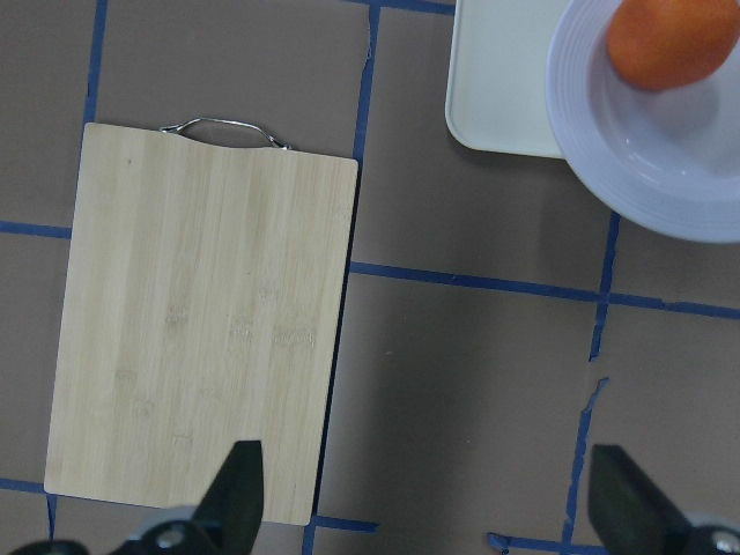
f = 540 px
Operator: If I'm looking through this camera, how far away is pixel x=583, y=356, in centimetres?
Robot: Roughly 49.0 centimetres from the viewpoint.
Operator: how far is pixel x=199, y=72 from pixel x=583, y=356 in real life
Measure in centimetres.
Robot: The distance is about 43.0 centimetres.
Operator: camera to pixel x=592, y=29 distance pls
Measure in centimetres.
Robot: Close to 34.4 centimetres.
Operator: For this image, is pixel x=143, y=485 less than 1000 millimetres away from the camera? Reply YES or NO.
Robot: YES.
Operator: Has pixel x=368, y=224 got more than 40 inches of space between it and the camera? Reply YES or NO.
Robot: NO.
